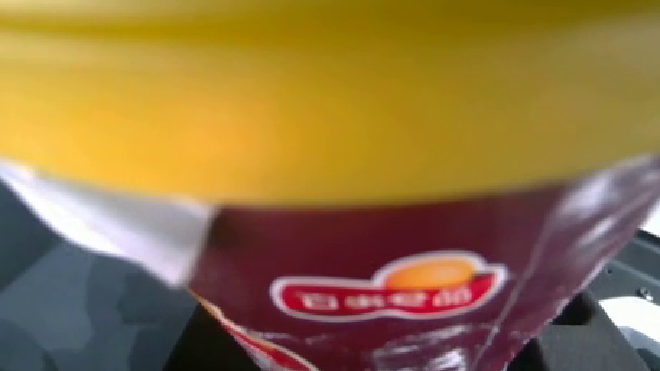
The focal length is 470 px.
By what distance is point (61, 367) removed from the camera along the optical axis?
8.37 inches

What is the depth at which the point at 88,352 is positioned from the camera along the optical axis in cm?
21.7

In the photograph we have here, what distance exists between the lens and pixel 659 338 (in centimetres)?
38.4

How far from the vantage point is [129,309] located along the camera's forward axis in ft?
0.75

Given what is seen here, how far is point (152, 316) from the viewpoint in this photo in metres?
0.23

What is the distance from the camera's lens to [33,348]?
0.21 meters

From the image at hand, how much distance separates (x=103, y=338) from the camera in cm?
22.0

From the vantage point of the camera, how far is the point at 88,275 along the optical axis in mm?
234

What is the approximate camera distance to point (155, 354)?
22.0 cm

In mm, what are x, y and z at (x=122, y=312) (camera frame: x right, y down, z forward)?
(-100, 61, 227)
